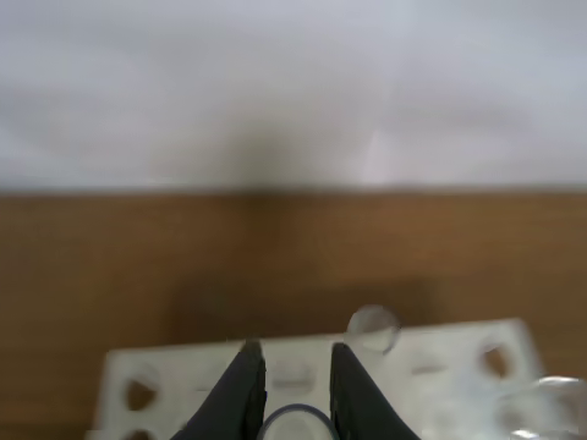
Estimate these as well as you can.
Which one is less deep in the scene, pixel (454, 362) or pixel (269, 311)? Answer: pixel (454, 362)
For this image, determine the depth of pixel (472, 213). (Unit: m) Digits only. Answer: 0.315
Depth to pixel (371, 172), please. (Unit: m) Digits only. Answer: 0.316
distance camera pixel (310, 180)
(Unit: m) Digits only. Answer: 0.322
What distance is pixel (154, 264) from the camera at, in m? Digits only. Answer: 0.289
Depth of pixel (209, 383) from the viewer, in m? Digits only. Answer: 0.158
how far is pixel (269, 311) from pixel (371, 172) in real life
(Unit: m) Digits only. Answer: 0.135
